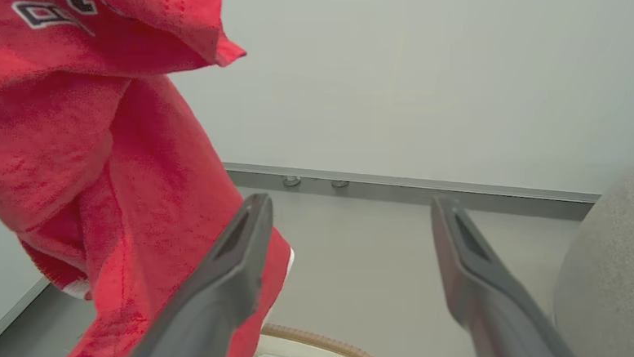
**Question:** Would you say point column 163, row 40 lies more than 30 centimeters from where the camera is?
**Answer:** No.

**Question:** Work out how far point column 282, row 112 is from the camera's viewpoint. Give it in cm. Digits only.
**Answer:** 72.5

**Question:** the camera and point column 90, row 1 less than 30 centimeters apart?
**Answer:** Yes.

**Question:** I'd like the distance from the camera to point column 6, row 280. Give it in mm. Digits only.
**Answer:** 581

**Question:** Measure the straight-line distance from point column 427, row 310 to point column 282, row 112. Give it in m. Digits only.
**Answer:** 0.413

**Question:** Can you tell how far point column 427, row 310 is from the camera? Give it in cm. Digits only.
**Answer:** 59.9

